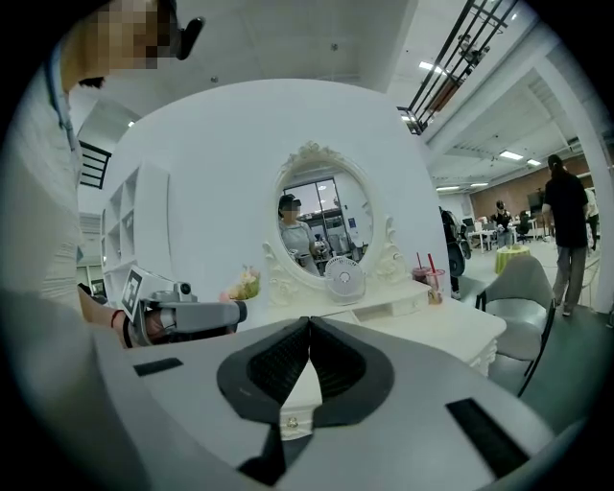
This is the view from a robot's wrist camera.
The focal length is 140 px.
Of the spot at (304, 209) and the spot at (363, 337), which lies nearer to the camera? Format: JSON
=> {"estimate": "spot at (363, 337)"}
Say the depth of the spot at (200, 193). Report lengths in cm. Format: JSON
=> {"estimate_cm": 73.6}
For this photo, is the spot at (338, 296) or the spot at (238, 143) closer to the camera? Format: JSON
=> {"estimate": "spot at (338, 296)"}
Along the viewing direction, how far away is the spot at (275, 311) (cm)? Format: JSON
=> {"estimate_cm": 63.3}
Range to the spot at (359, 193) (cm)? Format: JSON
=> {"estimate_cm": 68.0}
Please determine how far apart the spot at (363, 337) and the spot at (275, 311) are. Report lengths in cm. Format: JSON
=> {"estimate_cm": 64.4}
